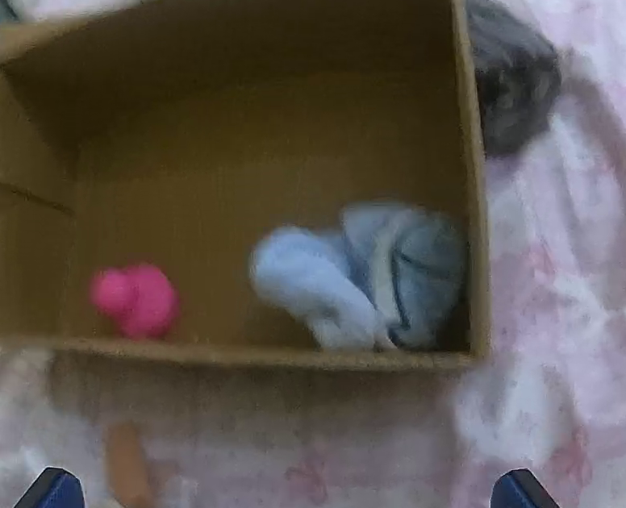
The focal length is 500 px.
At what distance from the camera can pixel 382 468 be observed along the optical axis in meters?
0.207

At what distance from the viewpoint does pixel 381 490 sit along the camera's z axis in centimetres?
20.2

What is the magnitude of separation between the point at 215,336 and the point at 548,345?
18.4 centimetres

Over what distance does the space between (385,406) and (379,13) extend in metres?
0.203

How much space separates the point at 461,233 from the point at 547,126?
0.154 m

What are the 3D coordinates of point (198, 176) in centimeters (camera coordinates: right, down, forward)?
(-7.4, -5.2, 31.7)

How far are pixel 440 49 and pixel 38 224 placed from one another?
0.931 feet

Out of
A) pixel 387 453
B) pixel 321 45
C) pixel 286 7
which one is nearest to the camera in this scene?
pixel 387 453

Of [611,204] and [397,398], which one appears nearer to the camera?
[397,398]

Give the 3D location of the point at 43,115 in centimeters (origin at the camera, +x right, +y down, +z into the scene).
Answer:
(-19.0, -10.7, 31.2)

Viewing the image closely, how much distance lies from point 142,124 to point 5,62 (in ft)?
0.372

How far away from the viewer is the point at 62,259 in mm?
332

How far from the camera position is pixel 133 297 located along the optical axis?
0.279 m

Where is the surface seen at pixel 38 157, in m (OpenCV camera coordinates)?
(-0.191, -0.075, 0.309)

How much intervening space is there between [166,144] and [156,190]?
0.034 meters

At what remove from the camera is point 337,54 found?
28.7 centimetres

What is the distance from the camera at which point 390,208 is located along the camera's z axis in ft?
0.788

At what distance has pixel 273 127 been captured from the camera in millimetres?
309

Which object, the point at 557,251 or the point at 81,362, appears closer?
the point at 557,251

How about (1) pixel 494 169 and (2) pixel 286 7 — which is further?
(1) pixel 494 169

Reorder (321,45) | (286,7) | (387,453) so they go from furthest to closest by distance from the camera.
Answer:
(321,45) → (286,7) → (387,453)

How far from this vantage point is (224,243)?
299 mm

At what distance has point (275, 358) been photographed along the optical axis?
18.0cm
